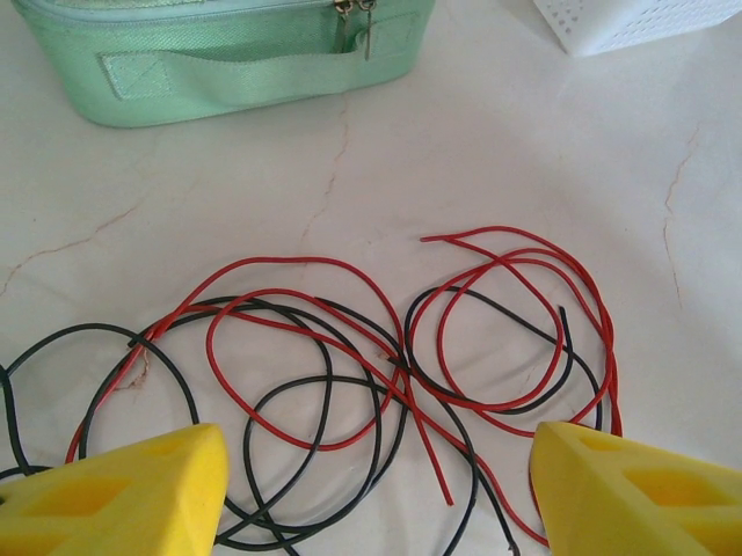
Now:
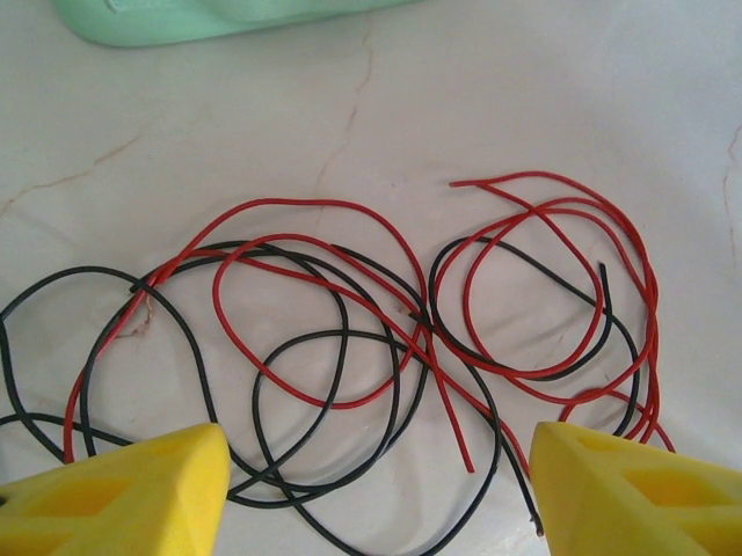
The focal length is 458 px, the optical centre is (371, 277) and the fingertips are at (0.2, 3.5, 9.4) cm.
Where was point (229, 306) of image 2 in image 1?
[222, 357]
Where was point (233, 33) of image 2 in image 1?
[224, 113]
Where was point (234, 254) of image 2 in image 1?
[226, 308]
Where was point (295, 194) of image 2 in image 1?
[280, 252]
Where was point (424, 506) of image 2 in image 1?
[410, 541]
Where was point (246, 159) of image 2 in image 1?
[236, 222]
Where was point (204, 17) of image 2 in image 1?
[199, 102]
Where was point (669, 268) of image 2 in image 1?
[622, 309]
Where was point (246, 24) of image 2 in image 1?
[236, 107]
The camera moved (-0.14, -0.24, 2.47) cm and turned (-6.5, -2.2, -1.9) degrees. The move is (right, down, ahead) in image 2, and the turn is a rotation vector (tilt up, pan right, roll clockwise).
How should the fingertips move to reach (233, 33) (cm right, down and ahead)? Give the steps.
Same point in image 1: (224, 113)
Lens distortion: small, but there's too little parallax to triangulate reliably
Estimated depth ≈ 26.2 cm
Right of the camera ≈ -8.0 cm
Down from the camera ≈ -14.2 cm
From the fingertips = (right, down, depth) - fingertips = (-8.0, -14.2, 26.2) - (0.2, 3.5, 9.4) = (-8.2, -17.7, 16.8) cm
Is that point where the fingertips would close? no
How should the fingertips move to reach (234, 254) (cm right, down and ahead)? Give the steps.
Same point in image 1: (226, 308)
Lens distortion: small
Without the rotation = (226, 308) rotated by (6.5, 2.2, 1.9) degrees = (245, 251)
Shift in x = 245 - 234 = 11 px
Pixels from centre = 245 - 371 = -126 px
Depth = (focal length * move right - pixels from centre * move ahead) / shift = (458 * (-0.14) - (-126) * 2.47) / 11 = (-64.12 - (-311.22)) / 11 = 247.1 / 11 = 22.5 cm
Right of the camera = (x - centre x) * depth / focal length = (234 - 371) * 22.5 / 458 = -6.7 cm
Down from the camera = (y - centre y) * depth / focal length = (254 - 277) * 22.5 / 458 = -1.1 cm
From the fingertips = (right, down, depth) - fingertips = (-6.7, -1.1, 22.5) - (0.2, 3.5, 9.4) = (-6.9, -4.6, 13.1) cm
Is that point where the fingertips would close? no
